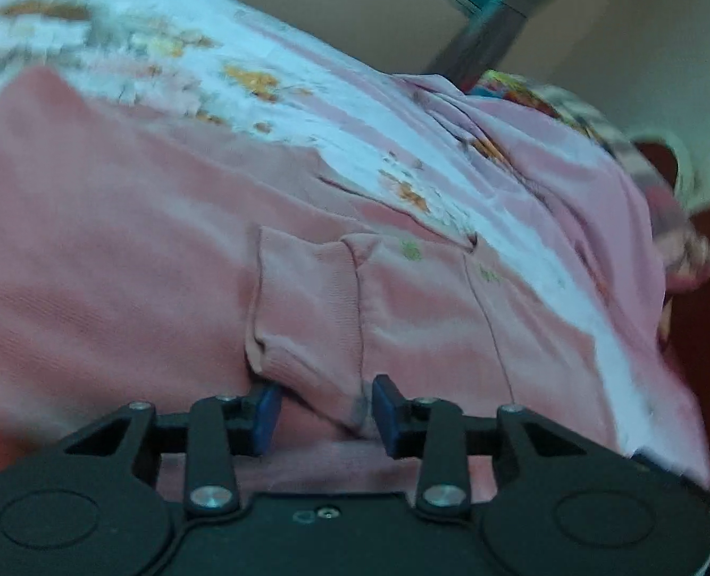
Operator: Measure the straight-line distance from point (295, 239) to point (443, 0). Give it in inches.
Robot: 66.7 in
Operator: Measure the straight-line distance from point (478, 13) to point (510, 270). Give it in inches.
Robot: 61.2 in
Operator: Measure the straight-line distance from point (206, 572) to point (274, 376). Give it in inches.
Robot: 3.7 in
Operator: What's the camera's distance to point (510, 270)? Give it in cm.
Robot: 36.1 cm
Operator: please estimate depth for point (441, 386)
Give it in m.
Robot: 0.181 m
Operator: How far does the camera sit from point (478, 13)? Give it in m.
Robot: 1.330 m
